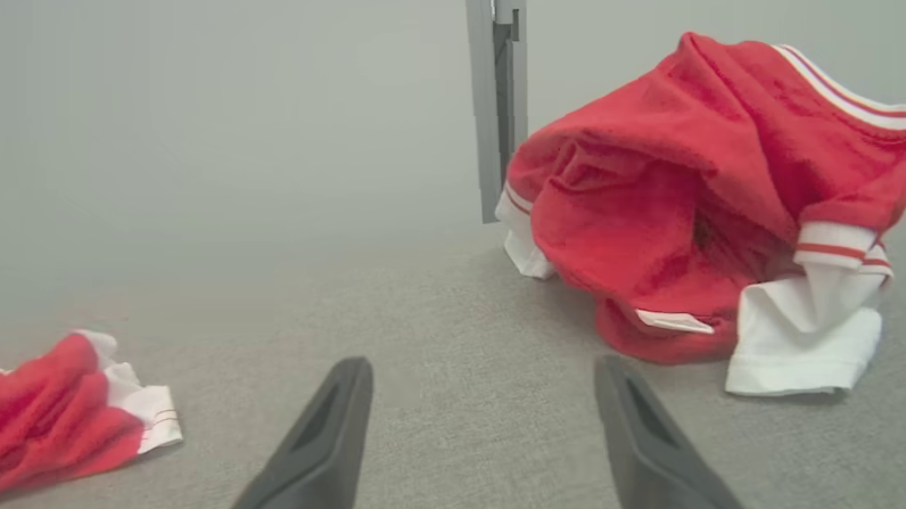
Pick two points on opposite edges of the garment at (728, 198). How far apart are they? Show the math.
Physical span: about 15.7 cm
Edge pixels: (588, 292), (875, 102)
Apparent span = sqrt((875 - 588)^2 + (292 - 102)^2) = 344 px
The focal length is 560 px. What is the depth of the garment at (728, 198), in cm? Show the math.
Distance from the camera = focal length * physical span / apparent span = 560 * 15.7 / 344 = 25.6 cm
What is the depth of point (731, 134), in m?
0.23
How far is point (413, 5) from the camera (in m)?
0.60
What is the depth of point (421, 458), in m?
0.23
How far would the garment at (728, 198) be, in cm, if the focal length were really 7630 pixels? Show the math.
Distance from the camera = focal length * physical span / apparent span = 7630 * 15.7 / 344 = 348.2 cm
